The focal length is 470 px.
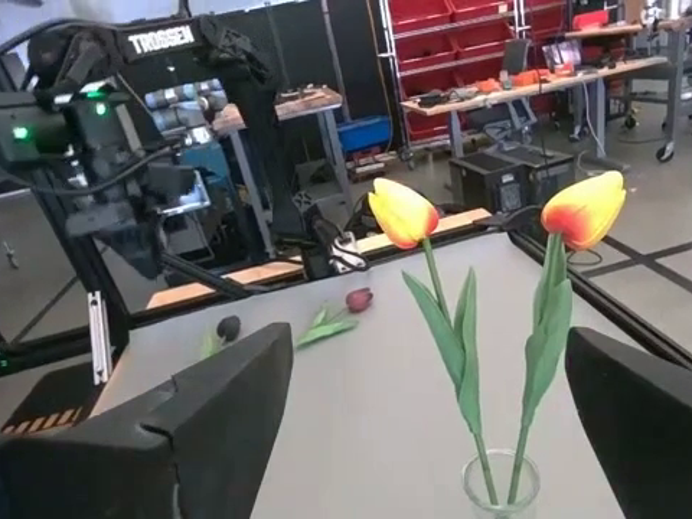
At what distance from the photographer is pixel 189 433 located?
6.4 centimetres

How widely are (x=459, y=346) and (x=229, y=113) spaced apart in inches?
106.67

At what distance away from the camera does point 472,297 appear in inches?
11.46

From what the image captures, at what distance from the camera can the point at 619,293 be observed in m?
1.994

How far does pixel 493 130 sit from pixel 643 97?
3.902 ft

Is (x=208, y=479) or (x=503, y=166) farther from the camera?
(x=503, y=166)

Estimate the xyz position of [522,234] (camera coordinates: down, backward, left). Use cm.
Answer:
(-4.7, -84.3, -33.0)

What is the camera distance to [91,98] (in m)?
0.512

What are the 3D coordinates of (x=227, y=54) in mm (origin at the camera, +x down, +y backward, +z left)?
(-284, -659, 162)

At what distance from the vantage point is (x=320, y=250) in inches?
33.54

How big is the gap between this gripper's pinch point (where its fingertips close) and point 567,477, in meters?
0.394

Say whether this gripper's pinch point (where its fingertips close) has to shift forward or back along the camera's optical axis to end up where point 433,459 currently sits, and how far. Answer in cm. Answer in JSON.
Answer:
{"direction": "forward", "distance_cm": 35.7}

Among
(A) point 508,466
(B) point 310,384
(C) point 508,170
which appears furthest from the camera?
(C) point 508,170

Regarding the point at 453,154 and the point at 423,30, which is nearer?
the point at 453,154

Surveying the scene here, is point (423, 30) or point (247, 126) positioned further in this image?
point (423, 30)

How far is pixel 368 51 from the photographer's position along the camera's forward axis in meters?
3.904

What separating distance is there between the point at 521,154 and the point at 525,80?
0.932 metres

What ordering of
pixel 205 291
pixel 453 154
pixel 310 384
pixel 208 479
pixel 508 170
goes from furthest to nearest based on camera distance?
1. pixel 453 154
2. pixel 508 170
3. pixel 205 291
4. pixel 310 384
5. pixel 208 479

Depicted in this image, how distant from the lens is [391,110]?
405.6 centimetres

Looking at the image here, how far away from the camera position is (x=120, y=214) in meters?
0.510

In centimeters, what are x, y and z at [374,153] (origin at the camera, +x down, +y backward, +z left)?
(-90.7, -399.1, -24.8)

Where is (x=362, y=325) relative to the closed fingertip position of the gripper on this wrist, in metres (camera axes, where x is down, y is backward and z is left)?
(0.081, -0.609, -0.006)

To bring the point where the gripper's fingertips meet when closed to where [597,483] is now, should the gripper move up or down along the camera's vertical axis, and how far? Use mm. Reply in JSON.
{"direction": "down", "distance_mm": 182}

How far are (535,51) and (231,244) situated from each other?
2646 mm

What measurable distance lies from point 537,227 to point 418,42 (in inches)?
137.61

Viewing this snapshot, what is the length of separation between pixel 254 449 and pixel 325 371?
0.564 metres

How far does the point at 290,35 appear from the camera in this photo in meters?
3.822
